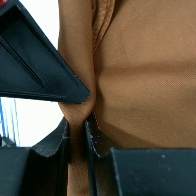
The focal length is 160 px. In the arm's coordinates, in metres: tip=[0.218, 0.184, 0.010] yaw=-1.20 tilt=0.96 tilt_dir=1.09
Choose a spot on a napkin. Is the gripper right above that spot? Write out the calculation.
Napkin: at (154, 74)
Going straight down, the gripper lands at: (84, 118)
Error right in the image ≈ 0.061 m
Error up in the image ≈ 0.045 m
Image right, in the arm's axes = (cos(yaw), sin(yaw)) = (cos(-1.20), sin(-1.20)) = (0.362, -0.932)
Image up, in the arm's axes = (-sin(yaw), cos(yaw)) = (0.932, 0.362)
Move = error right × image right + error up × image up = 0.061 × (0.362, -0.932) + 0.045 × (0.932, 0.362) = (0.064, -0.041) m
Goal = tip + move = (0.218, 0.184) + (0.064, -0.041) = (0.282, 0.143) m
Distance to move = √(0.064² + (-0.041)²) = 0.076 m
Lined up (within 0.02 m)? 0.076 ≥ 0.02, so no
